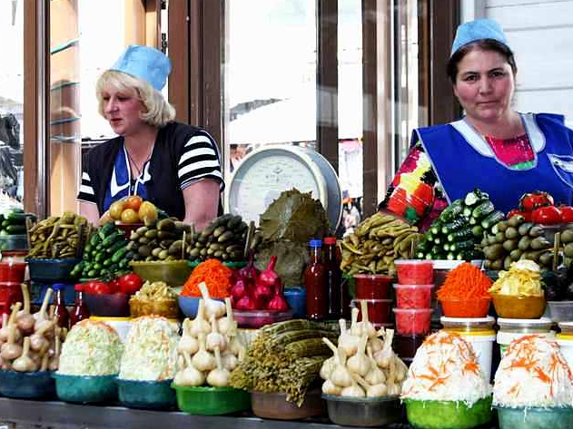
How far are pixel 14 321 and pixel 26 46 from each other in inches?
120

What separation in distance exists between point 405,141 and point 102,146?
1840 millimetres

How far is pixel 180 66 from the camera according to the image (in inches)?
204

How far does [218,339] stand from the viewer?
250 cm

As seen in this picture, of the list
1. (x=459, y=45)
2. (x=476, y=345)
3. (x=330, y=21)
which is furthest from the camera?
(x=330, y=21)

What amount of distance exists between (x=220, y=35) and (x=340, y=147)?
839mm

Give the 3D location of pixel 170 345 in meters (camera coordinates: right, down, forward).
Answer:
(-0.30, 0.33, 2.61)

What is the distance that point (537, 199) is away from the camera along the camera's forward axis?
2.99 metres

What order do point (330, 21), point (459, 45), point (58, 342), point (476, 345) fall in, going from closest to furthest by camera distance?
point (476, 345), point (58, 342), point (459, 45), point (330, 21)

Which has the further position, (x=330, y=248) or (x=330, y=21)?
(x=330, y=21)

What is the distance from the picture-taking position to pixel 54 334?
2.80 metres

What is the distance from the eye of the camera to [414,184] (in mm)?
3798

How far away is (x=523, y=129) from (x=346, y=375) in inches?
74.6

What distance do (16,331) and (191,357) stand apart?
0.57 m

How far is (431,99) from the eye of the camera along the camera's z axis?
218 inches

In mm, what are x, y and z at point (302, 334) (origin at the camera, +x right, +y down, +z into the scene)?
(40, 293, 2510)

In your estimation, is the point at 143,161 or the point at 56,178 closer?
the point at 143,161

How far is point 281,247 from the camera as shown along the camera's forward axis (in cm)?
289

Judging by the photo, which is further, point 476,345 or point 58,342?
point 58,342

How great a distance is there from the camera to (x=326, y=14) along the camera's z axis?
512cm

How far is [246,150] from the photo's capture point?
17.0ft

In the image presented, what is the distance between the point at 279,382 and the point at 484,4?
134 inches

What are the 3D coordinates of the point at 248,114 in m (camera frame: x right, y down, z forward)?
(-0.19, -0.50, 5.17)
